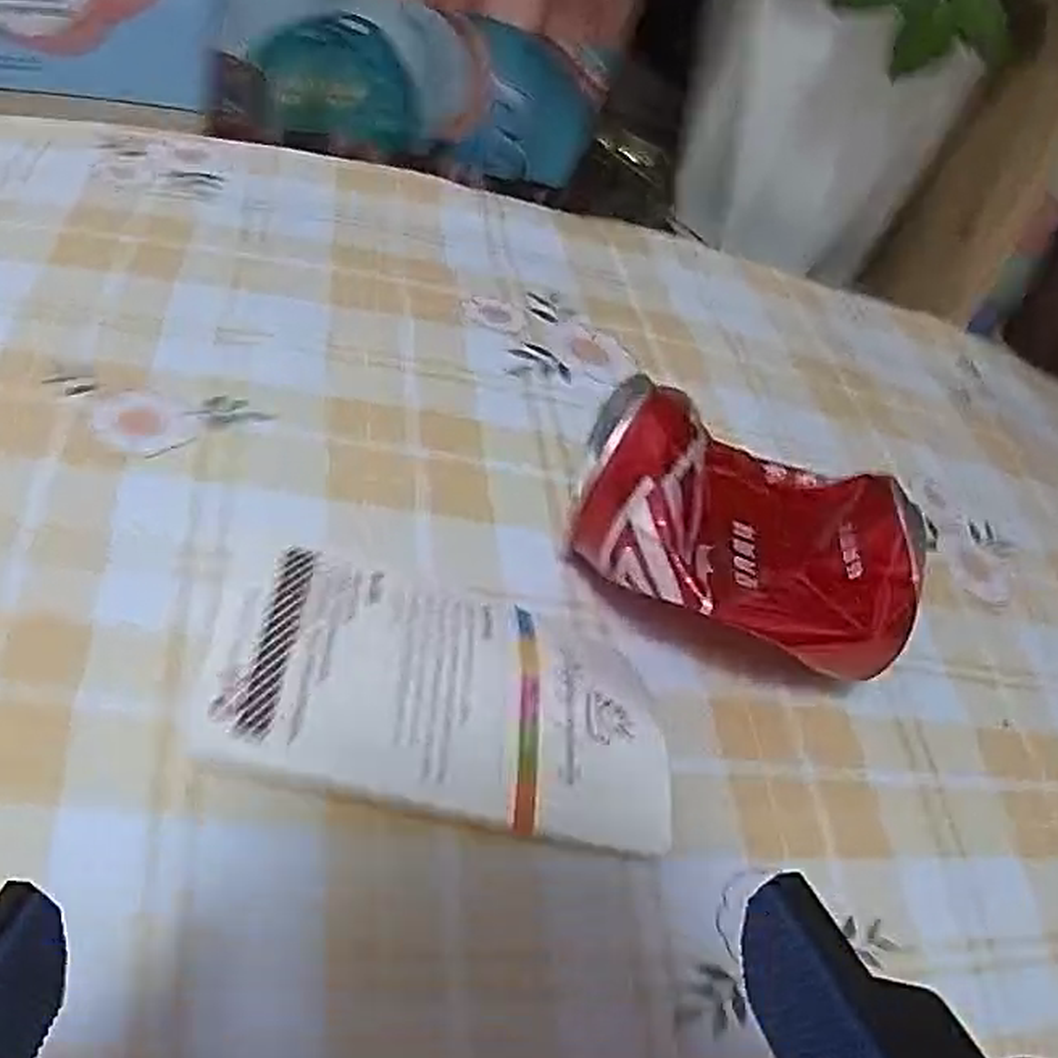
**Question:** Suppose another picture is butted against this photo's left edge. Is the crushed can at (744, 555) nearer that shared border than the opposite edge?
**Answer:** No

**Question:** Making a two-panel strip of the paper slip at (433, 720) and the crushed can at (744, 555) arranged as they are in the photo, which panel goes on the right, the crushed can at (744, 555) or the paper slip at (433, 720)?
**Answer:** The crushed can

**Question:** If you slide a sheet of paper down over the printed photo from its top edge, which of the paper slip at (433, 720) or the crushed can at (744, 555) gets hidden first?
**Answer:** The crushed can

